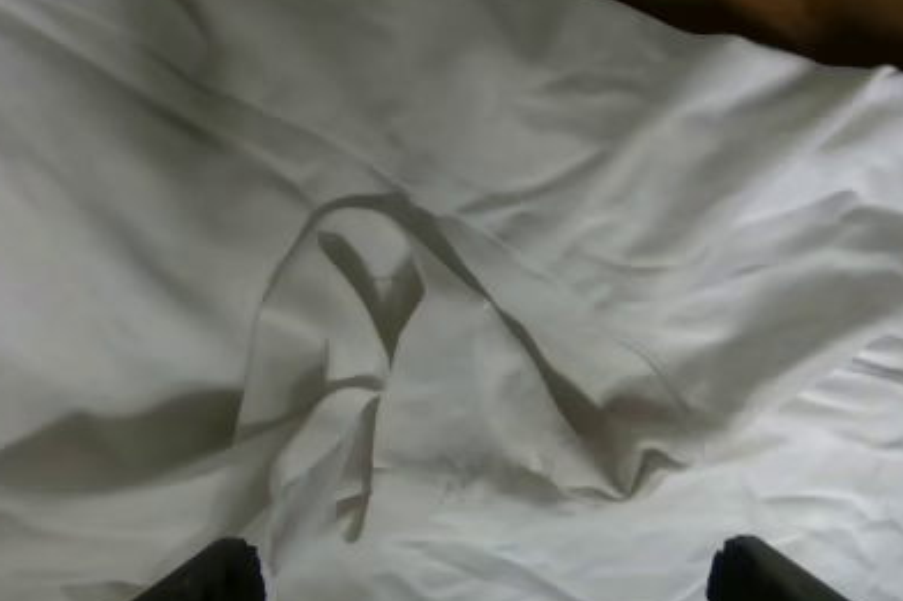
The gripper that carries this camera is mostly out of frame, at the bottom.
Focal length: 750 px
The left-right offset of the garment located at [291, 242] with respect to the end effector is 1.6 inches left.
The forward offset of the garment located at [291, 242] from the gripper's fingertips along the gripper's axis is 3.0 inches.
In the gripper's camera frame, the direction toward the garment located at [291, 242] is up.
